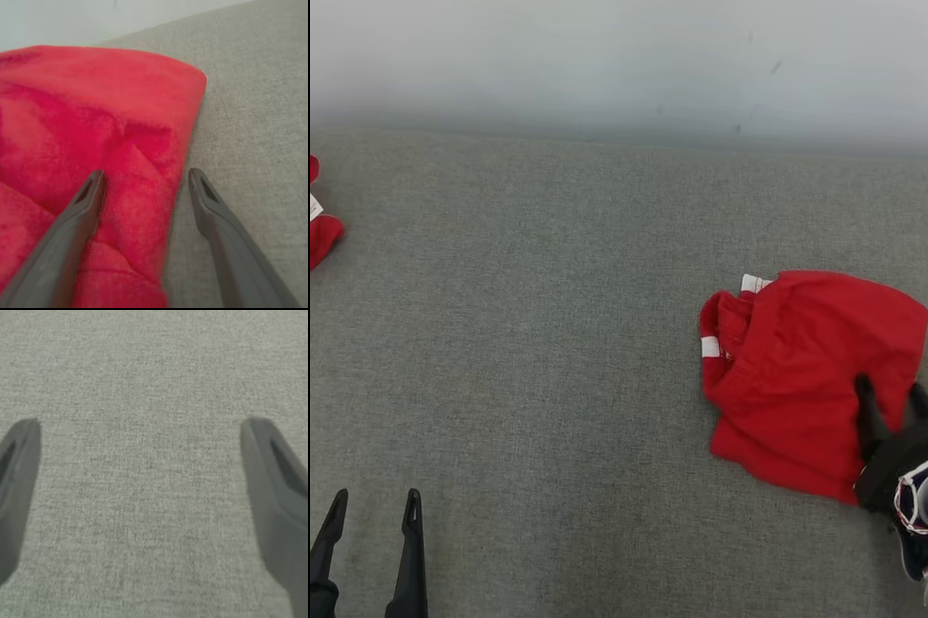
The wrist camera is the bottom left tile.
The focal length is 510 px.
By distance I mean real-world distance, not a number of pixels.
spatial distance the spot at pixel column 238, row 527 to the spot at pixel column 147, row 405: 8.0 centimetres
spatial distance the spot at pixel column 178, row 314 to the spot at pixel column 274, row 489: 24.7 centimetres
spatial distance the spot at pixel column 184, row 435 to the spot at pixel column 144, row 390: 3.8 centimetres
